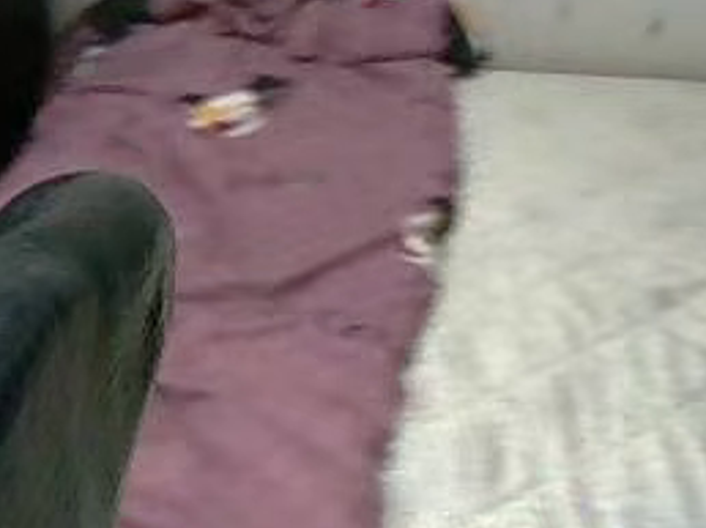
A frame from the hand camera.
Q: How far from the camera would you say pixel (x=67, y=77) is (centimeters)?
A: About 138.3 centimeters.
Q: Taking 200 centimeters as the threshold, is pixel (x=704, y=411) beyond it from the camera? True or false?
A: False.
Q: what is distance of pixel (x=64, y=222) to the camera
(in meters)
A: About 0.089 meters.
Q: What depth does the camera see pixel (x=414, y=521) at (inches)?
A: About 26.8 inches.
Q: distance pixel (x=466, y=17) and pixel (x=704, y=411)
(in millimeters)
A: About 778 millimeters.
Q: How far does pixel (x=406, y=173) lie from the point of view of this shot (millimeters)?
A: About 1047 millimeters.
